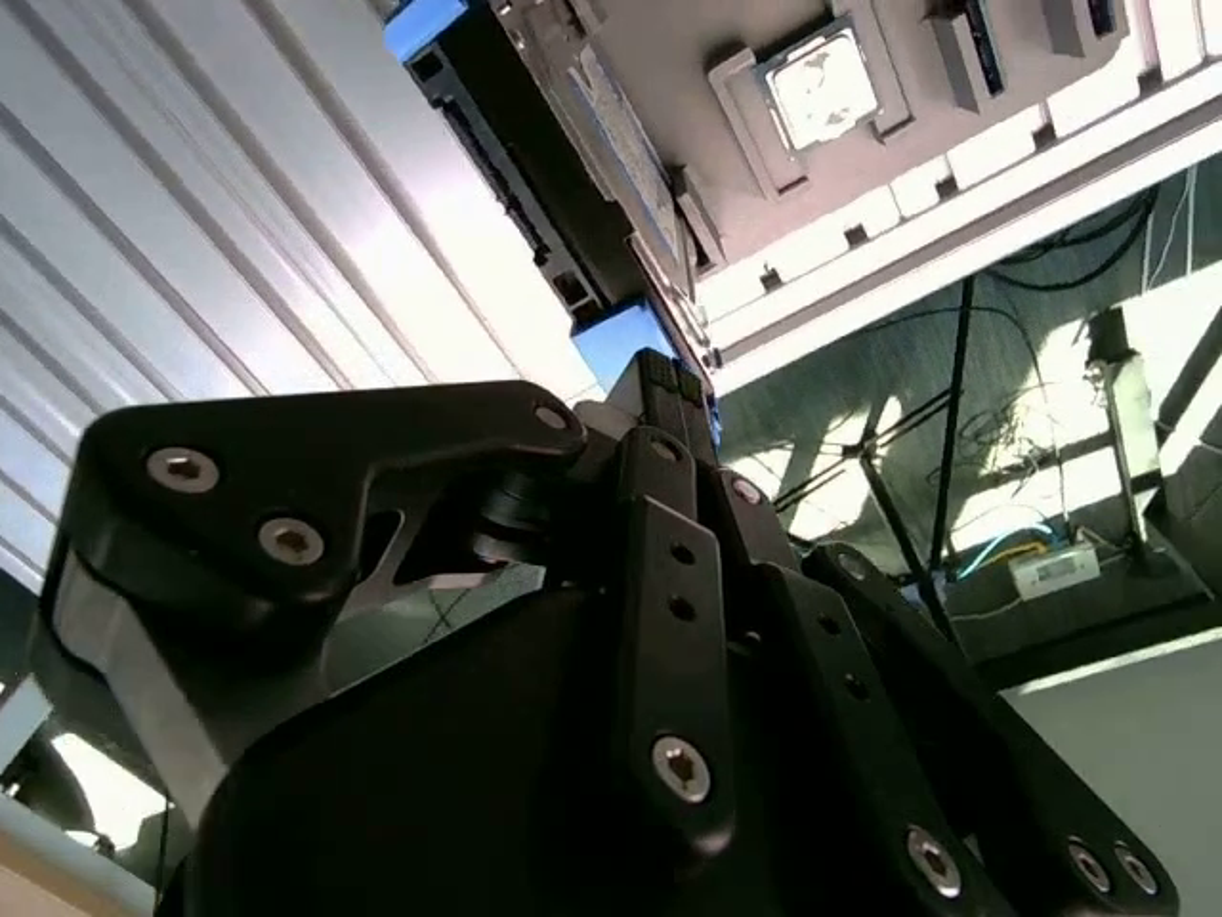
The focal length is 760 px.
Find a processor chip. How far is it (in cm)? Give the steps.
Location: (821, 86)
Edge pixels: (773, 109), (867, 71)
Apparent size = √((867 − 773)² + (109 − 71)²) = 101 px
True size ≈ 3.5 cm
Depth = focal length × true size / apparent size = 760 × 3.5 / 101 = 26.3 cm
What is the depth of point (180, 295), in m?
0.344
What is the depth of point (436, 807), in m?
0.060
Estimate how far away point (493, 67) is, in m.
0.151
